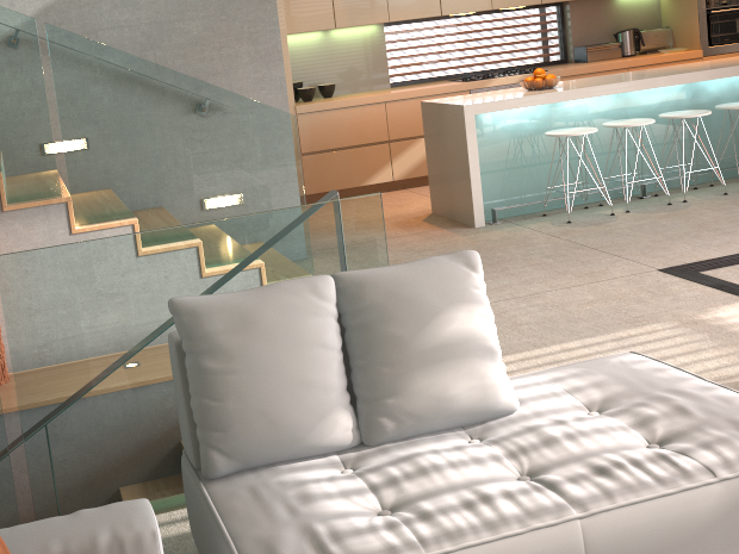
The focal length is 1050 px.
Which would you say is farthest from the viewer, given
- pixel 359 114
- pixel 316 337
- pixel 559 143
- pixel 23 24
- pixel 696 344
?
pixel 359 114

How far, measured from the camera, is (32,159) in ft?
17.5

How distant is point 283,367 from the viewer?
2951 mm

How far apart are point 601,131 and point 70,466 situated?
221 inches

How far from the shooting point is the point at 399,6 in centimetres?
956

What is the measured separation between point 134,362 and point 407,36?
7260mm

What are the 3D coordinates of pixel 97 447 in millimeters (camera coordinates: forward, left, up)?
(3564, 915, -570)

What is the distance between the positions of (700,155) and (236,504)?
6.58 metres

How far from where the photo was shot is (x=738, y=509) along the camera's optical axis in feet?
8.89

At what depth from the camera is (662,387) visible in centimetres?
329

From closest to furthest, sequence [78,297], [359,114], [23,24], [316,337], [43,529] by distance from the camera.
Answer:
[43,529]
[316,337]
[78,297]
[23,24]
[359,114]

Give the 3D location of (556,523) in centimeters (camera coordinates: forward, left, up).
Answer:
(256, -43, -57)

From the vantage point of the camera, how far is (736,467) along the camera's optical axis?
2729mm

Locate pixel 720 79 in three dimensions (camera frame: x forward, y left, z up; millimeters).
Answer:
(8380, -2761, 1564)

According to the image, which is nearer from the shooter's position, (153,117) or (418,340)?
(418,340)

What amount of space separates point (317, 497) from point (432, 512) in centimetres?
31

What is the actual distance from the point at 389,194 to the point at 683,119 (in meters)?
2.74

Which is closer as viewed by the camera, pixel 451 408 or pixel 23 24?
pixel 451 408

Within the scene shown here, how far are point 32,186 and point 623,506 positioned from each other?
12.3 ft

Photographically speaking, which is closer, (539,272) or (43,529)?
(43,529)

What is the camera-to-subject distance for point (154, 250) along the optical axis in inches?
138

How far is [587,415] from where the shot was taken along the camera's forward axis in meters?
3.18

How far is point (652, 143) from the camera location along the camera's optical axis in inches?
326
